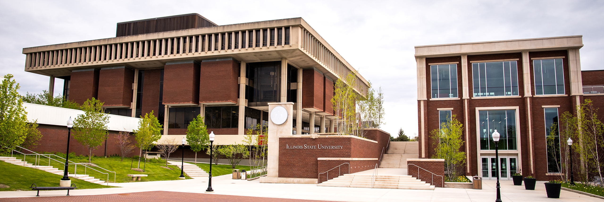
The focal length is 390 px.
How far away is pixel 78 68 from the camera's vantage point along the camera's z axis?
6075cm

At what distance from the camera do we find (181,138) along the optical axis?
175 ft

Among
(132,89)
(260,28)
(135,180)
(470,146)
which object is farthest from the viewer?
(132,89)

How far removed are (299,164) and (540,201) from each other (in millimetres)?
14942

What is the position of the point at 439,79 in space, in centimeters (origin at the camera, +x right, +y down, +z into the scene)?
(1250, -192, 3509)

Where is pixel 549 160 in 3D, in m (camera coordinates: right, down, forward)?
(20.52, 4.92, 31.92)

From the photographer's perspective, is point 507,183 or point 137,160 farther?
point 137,160

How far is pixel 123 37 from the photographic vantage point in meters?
56.6

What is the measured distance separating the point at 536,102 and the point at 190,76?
133ft

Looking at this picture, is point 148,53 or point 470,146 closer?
point 470,146

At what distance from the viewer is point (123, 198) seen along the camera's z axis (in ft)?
56.5

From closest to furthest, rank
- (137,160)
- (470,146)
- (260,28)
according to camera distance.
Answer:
(470,146)
(137,160)
(260,28)

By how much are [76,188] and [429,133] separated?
89.9 feet

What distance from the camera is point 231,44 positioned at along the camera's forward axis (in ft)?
167

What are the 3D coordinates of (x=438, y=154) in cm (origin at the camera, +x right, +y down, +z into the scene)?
(1052, 411, 2975)

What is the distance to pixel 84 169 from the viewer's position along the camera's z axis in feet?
88.8

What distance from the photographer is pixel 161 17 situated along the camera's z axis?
60031 mm

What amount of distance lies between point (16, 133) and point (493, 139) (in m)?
25.0

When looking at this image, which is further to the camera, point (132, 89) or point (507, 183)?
point (132, 89)

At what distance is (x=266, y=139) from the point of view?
3744cm

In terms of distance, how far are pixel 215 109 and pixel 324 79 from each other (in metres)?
18.4

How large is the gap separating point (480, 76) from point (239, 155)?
1221 inches

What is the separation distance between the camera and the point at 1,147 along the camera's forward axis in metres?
22.5
